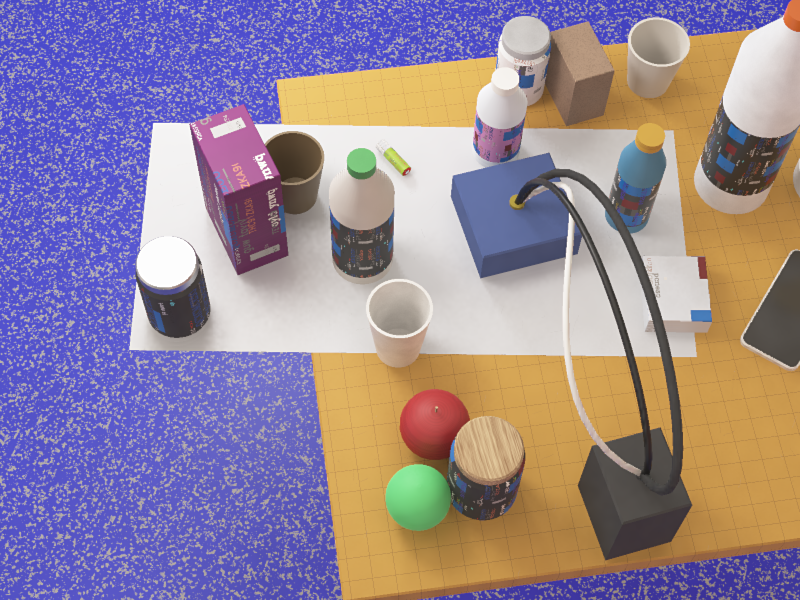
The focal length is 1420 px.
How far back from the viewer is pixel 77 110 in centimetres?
255.3

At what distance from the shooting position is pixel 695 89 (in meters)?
1.725

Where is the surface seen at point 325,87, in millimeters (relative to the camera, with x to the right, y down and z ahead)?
(-90, -258, 1717)

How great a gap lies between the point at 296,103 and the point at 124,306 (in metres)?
0.783

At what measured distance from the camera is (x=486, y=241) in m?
1.562

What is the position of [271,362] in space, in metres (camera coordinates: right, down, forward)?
(-0.211, 0.103, 2.324)

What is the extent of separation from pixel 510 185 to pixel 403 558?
439 mm

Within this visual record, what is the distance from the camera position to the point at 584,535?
4.776 feet

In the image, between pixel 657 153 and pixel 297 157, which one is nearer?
pixel 657 153

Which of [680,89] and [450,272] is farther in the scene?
[680,89]

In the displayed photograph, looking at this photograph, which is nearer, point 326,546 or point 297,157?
point 297,157

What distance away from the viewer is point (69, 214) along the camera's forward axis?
2.450 meters

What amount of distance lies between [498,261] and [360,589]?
39.4 centimetres

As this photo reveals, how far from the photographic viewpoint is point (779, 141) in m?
1.515

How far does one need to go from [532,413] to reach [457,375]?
0.299 feet

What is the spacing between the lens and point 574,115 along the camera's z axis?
5.512ft

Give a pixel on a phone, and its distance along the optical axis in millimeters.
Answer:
[778, 319], 1568 millimeters

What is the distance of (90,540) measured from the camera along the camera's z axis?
2176 mm

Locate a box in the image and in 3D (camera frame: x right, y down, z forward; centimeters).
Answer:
[578, 73], at (20.5, -26.0, 162.2)
